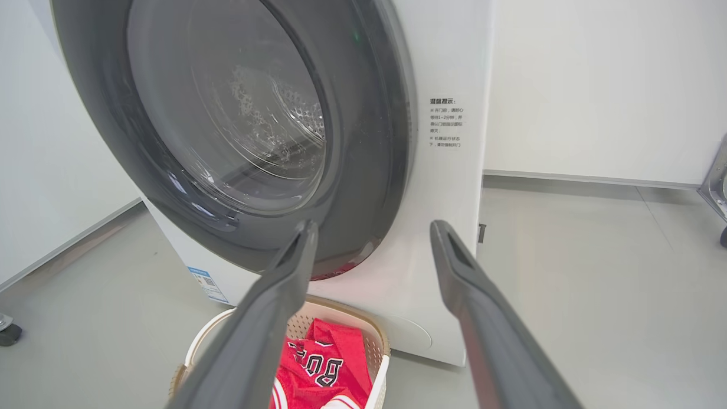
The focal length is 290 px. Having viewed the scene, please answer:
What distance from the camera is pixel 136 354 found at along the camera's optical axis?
59.6cm

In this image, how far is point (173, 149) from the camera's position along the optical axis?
1.462 feet

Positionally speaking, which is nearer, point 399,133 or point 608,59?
point 399,133

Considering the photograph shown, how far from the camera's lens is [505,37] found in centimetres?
73.6

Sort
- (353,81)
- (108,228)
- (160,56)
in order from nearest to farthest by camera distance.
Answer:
(353,81)
(160,56)
(108,228)

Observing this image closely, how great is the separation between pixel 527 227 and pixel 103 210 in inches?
56.49

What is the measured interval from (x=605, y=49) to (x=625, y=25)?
57 mm

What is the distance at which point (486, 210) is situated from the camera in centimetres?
89.7

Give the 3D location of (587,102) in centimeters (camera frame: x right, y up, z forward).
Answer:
(57.1, 26.0, 73.7)

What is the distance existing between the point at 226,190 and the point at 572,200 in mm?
955

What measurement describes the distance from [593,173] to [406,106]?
838 mm

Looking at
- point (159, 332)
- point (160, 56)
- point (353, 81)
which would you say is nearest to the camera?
point (353, 81)

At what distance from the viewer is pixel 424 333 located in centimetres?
44.6

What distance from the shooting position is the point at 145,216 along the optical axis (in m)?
1.206

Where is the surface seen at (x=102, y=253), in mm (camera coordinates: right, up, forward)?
(-950, -176, 1001)

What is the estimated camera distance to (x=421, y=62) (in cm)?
25.5

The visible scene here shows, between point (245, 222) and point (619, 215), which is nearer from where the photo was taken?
point (245, 222)

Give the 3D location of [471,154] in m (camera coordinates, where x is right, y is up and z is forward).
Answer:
(0.103, 0.047, 0.278)

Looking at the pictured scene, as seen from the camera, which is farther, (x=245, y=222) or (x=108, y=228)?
(x=108, y=228)

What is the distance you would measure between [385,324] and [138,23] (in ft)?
1.748

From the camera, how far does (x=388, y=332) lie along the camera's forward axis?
1.561 ft

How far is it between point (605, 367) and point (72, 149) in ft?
5.015

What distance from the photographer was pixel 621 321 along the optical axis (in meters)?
0.517
